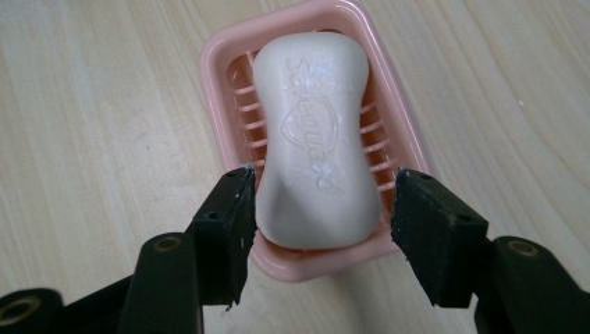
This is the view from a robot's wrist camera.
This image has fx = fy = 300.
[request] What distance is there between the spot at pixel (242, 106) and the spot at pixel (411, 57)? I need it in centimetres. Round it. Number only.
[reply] 10
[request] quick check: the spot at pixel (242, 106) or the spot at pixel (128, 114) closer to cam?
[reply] spot at pixel (242, 106)
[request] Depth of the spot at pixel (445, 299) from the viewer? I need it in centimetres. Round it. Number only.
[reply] 7
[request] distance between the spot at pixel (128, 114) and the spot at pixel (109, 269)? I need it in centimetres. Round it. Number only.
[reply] 9
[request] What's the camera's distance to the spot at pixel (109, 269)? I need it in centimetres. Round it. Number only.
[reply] 16
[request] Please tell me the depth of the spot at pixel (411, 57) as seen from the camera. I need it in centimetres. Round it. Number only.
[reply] 17
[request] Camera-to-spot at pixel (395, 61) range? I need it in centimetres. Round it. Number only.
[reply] 17
